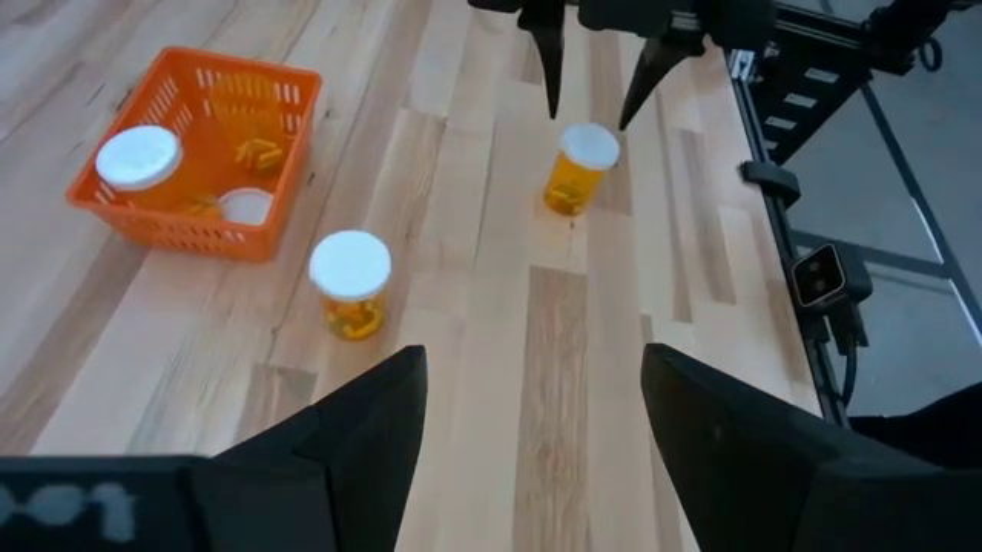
EE vertical move in image to aim at the round white cap at column 591, row 147 = up
the round white cap at column 591, row 147 left-right relation to gripper = right
the basket at column 172, row 97 lateral displacement from the fingertips = 0.247 meters to the left
the round white cap at column 591, row 147 forward offset from the gripper tips along the tool axis = 0.293 meters
lateral correction for the pill bottle at column 349, row 258 = 0.094 meters to the left
the basket at column 172, row 97 height off gripper centerline, wrist view = 0.058 meters up
